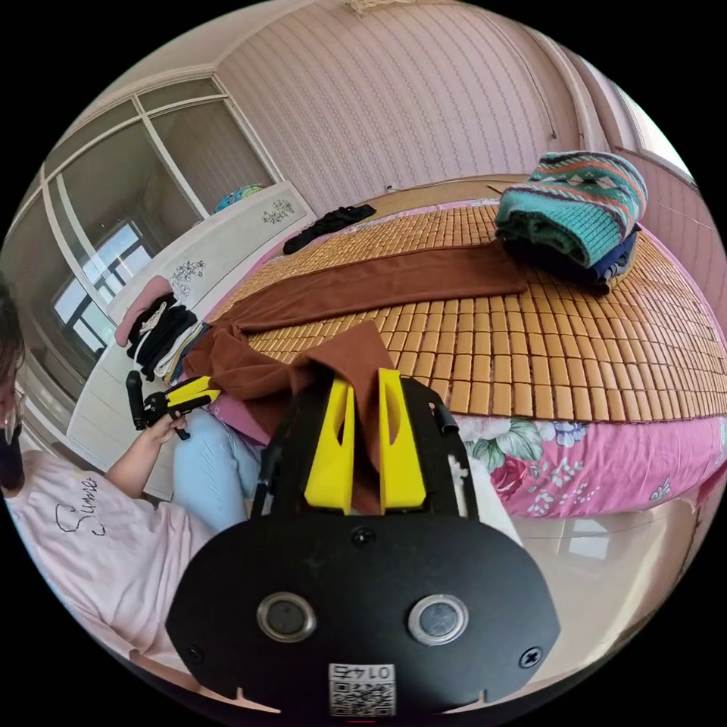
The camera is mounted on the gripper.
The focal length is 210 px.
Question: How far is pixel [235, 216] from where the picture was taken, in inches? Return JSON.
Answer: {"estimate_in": 47.8}

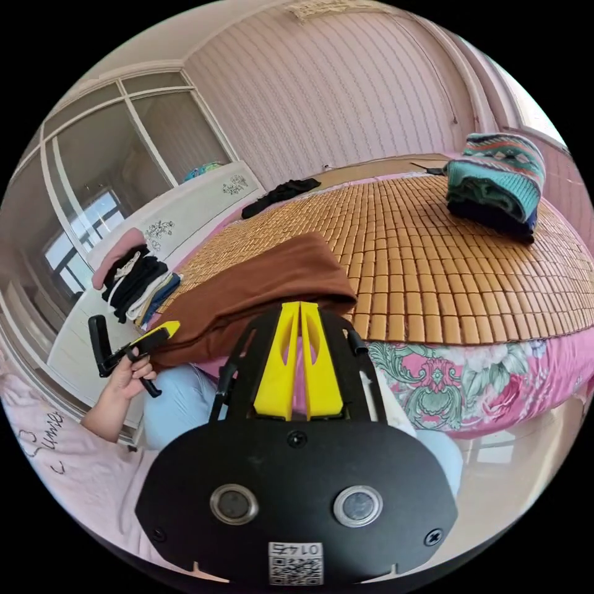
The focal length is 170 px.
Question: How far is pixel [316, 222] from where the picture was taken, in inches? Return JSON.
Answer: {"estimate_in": 22.1}

